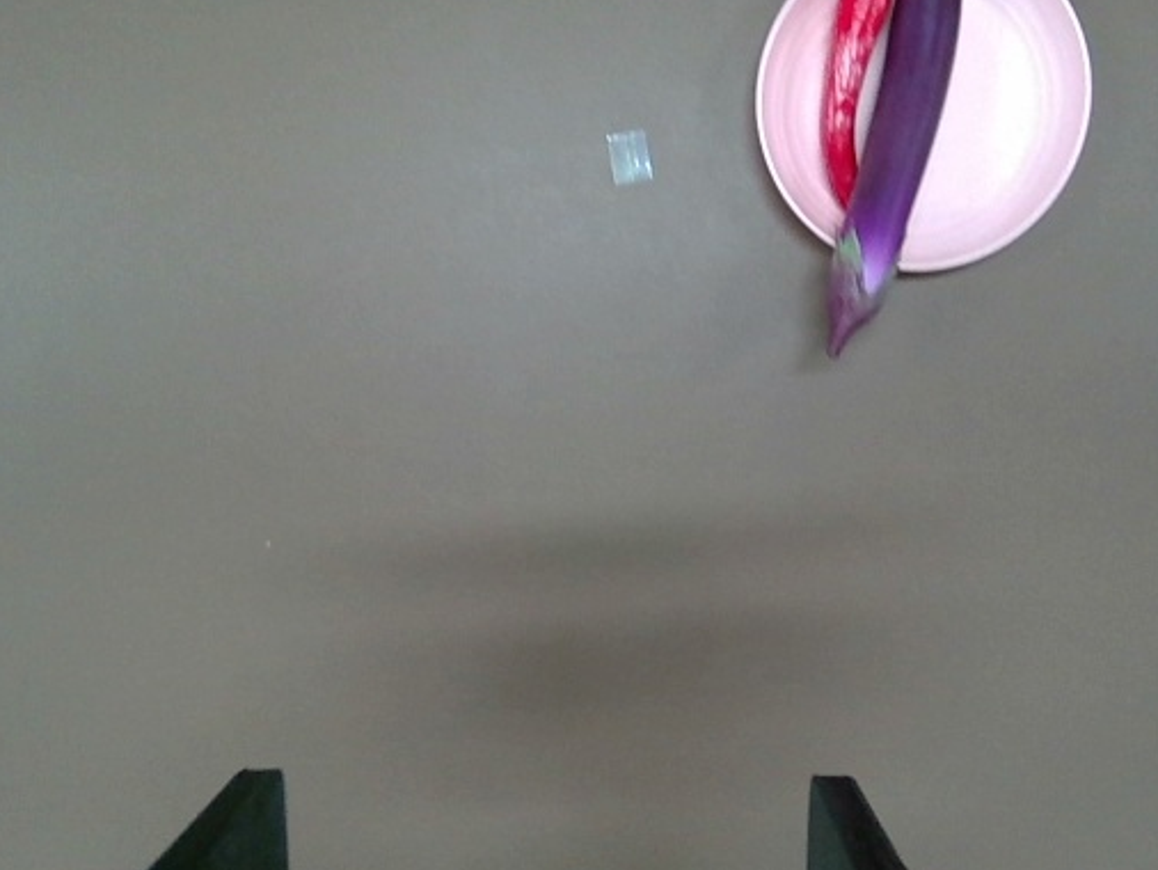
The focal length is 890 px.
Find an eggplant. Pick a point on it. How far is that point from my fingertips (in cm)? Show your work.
Where the fingertips would meet: pixel (551, 791), depth ≈ 16.4 cm
Eggplant: pixel (928, 1), depth ≈ 49.7 cm
Ahead = object depth − fingertip depth = 49.7 − 16.4 = 33.3 cm
Right of the fingertips ≈ 19.2 cm
Down from the fingertips ≈ -31.9 cm
Distance = √(ahead² + right² + down²) = √(33.3² + 19.2² + (-31.9)²) = 50.0 cm
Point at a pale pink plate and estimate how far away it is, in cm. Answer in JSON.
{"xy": [1019, 101], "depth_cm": 53.7}
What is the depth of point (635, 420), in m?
0.576
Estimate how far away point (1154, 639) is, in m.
0.583
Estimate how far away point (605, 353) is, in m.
0.571
